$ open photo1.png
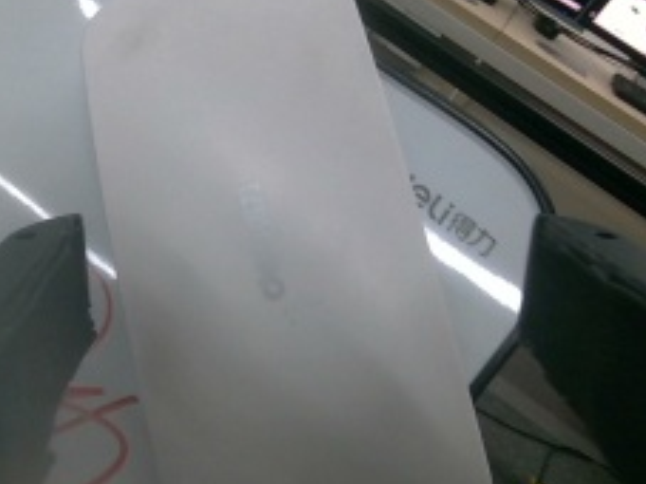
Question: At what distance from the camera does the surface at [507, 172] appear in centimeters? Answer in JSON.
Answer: {"result_cm": 15.6}

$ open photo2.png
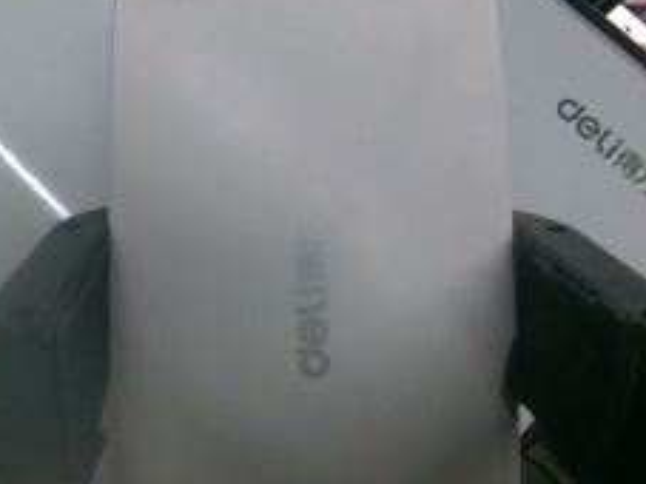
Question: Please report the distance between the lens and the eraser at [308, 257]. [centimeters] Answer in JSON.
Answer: {"result_cm": 8.8}

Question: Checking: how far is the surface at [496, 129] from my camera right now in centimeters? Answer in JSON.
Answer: {"result_cm": 9.4}

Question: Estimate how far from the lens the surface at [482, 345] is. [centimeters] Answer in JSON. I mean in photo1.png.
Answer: {"result_cm": 15.3}

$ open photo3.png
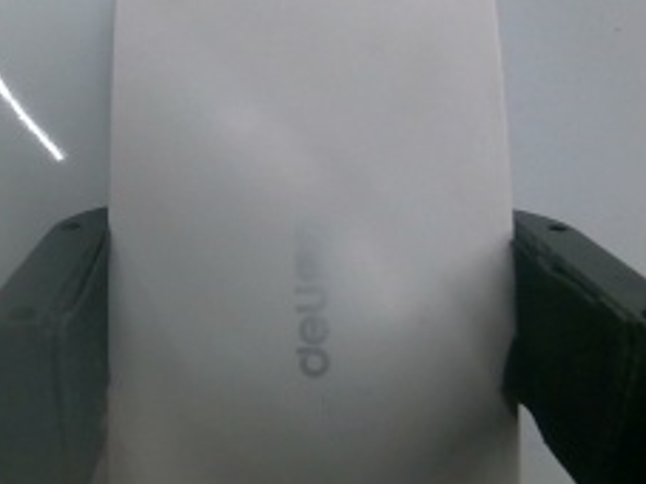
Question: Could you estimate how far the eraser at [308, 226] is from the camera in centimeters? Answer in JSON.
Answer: {"result_cm": 8.9}

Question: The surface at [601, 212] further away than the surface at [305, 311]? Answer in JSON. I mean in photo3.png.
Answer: {"result": true}

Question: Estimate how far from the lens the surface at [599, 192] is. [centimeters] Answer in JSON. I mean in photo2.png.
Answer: {"result_cm": 15.8}

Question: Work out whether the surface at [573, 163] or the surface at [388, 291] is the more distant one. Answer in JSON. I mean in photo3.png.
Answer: {"result": "surface at [573, 163]"}

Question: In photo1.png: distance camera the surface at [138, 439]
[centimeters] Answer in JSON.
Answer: {"result_cm": 14.5}

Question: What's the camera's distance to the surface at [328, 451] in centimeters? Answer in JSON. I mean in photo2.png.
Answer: {"result_cm": 8.7}

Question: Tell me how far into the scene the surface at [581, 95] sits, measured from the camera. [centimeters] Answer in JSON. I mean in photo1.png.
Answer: {"result_cm": 128.0}

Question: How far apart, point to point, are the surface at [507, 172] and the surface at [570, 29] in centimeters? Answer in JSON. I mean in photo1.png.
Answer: {"result_cm": 153.1}

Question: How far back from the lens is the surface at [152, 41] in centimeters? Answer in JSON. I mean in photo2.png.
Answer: {"result_cm": 9.0}

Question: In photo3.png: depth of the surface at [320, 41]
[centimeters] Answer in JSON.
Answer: {"result_cm": 9.3}

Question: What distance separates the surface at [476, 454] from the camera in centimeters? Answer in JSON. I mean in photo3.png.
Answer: {"result_cm": 9.2}

